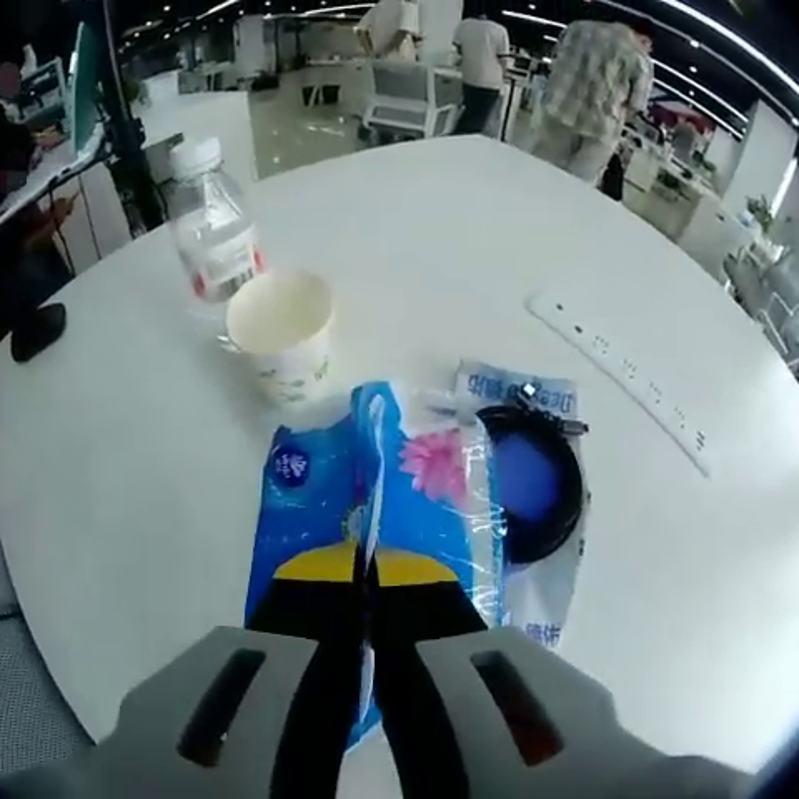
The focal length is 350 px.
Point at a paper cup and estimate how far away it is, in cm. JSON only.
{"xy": [280, 315], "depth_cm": 20.4}
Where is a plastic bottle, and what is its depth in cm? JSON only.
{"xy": [213, 232], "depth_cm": 19.2}
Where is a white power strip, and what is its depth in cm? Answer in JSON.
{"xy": [610, 358], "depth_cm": 30.2}
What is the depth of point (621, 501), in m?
0.222
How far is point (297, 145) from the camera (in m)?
2.643
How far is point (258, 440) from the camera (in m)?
0.246
